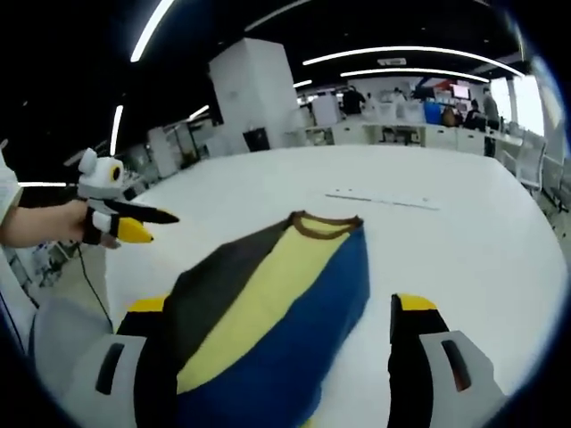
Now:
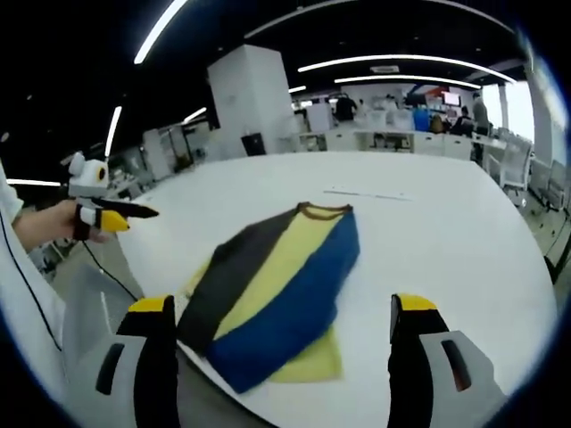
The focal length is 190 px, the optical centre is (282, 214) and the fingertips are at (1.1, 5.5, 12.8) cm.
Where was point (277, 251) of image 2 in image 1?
[257, 283]
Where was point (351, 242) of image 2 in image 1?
[359, 266]
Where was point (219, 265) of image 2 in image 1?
[182, 298]
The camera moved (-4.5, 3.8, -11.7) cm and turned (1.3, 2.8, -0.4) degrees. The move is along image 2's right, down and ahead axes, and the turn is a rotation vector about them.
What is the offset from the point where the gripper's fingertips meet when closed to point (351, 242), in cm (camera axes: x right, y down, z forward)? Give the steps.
Match in image 1: (359, 266)
Lens distortion: too large to triangulate
Estimated depth ≈ 33.9 cm
Right of the camera ≈ 13.0 cm
Down from the camera ≈ 5.1 cm
Offset = (right, down, depth) - fingertips = (13.0, 5.1, 33.9) - (1.1, 5.5, 12.8) = (11.9, -0.4, 21.1) cm
Between the fingers? no
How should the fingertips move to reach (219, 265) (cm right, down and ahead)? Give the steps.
Match in image 1: (182, 298)
Lens distortion: too large to triangulate
Estimated depth ≈ 35.2 cm
Right of the camera ≈ -12.3 cm
Down from the camera ≈ 10.0 cm
Offset = (right, down, depth) - fingertips = (-12.3, 10.0, 35.2) - (1.1, 5.5, 12.8) = (-13.4, 4.5, 22.4) cm
Between the fingers? no
